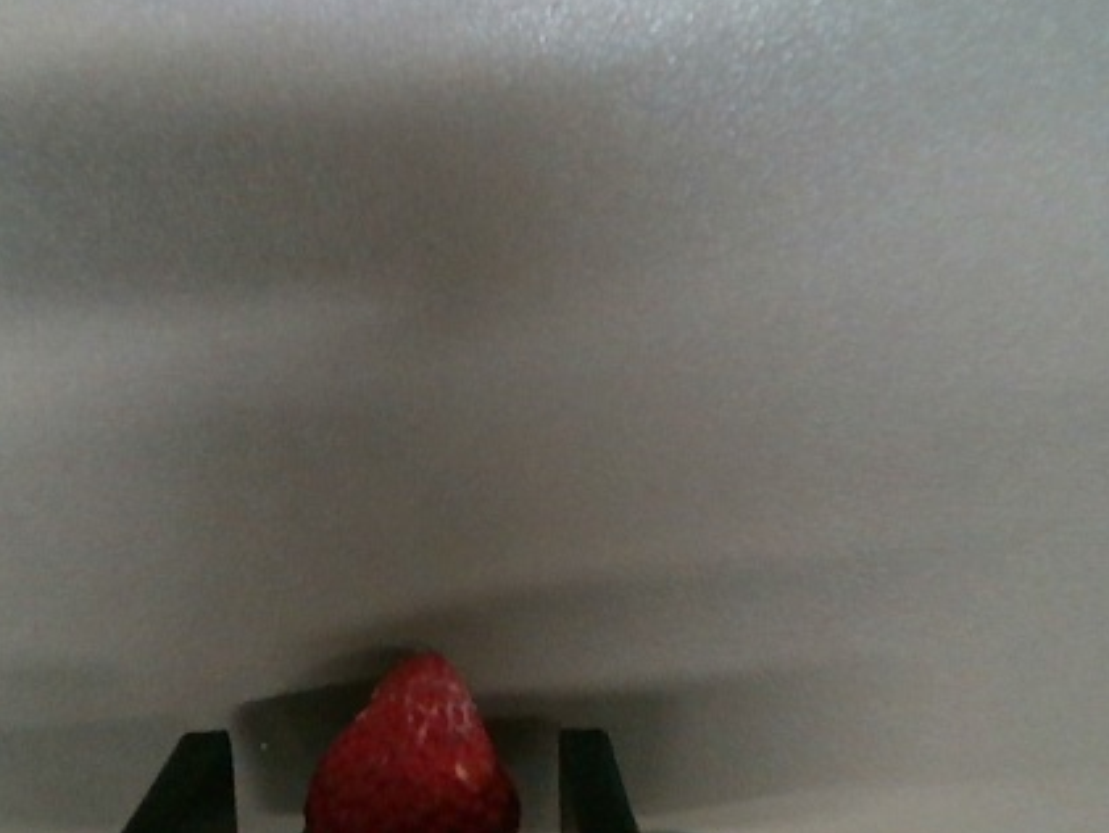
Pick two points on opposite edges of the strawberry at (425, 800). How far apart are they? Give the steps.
Real size ≈ 2.9 cm
Edges: (320, 765), (517, 831)
Size in the image = √((517 − 320)² + (831 − 765)²) = 208 px
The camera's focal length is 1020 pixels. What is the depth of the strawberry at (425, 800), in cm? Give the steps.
Distance = focal length × real size ÷ size in the image = 1020 × 2.9 ÷ 208 = 14.2 cm
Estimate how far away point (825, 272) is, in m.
0.136
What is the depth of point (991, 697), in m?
0.155
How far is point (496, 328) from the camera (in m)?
0.139
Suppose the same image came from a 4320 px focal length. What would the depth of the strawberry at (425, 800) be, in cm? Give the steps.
Distance = focal length × real size ÷ size in the image = 4320 × 2.9 ÷ 208 = 60.2 cm
